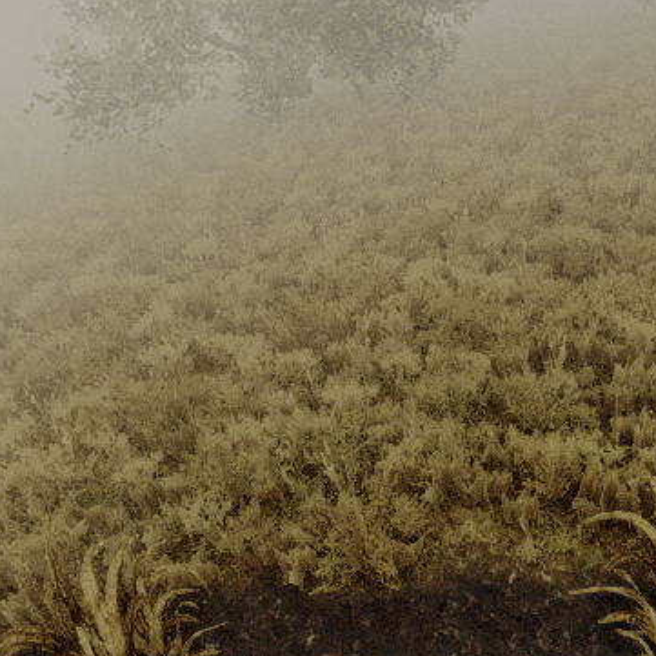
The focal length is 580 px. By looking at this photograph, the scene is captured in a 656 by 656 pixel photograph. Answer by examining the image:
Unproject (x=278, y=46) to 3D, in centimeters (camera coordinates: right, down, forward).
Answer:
(-143, -867, 1756)

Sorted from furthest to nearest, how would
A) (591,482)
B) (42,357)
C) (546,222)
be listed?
(546,222) > (42,357) > (591,482)

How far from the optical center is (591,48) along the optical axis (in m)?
22.8

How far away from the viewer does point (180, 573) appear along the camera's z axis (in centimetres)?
469

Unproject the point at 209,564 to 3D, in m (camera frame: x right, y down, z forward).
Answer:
(-0.84, 1.74, 4.62)

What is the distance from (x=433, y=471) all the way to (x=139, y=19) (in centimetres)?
1378

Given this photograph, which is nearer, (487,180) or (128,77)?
(487,180)

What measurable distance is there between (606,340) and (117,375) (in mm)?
5489

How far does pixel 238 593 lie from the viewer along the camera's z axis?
14.9 feet

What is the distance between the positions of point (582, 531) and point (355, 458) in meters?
1.90

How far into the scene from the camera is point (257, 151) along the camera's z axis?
52.7ft

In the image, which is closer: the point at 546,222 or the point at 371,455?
the point at 371,455

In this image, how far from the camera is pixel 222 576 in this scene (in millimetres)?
4717

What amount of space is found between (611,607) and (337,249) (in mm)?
6385

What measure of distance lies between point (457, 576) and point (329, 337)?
3.55 metres

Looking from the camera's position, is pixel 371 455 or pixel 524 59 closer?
pixel 371 455

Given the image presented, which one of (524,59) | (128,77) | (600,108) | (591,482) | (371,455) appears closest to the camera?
(591,482)

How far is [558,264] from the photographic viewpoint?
7.76 m

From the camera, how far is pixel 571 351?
5859 millimetres

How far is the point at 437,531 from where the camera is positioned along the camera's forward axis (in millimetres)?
4525

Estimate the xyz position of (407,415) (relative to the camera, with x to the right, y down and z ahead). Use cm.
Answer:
(73, 76, 516)

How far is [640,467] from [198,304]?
6337mm
